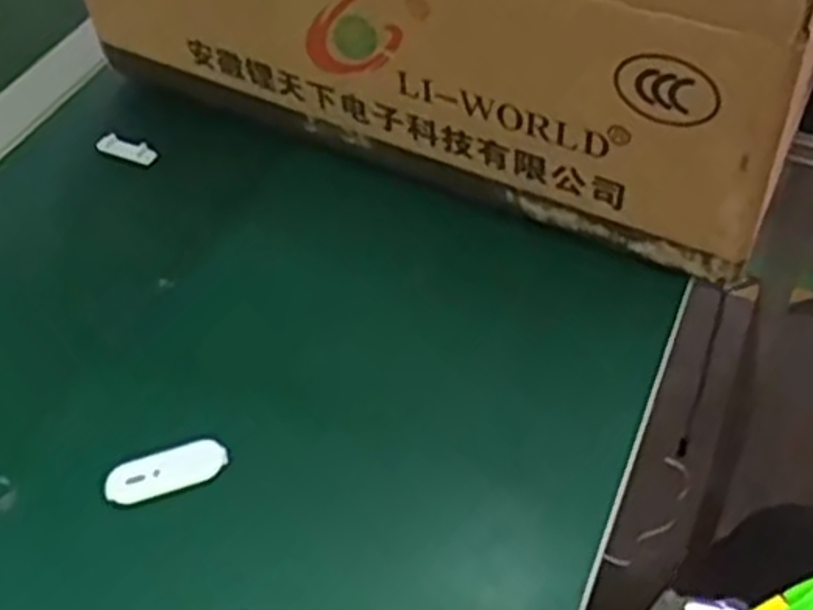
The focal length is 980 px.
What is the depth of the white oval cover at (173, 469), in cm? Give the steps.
Endpoints: (103, 492), (228, 453)
Real size ≈ 5.7 cm
Size in the image = sqrt((228 - 103)^2 + (492 - 453)^2) = 131 px
Depth = focal length * real size / size in the image = 980 * 5.7 / 131 = 42.6 cm
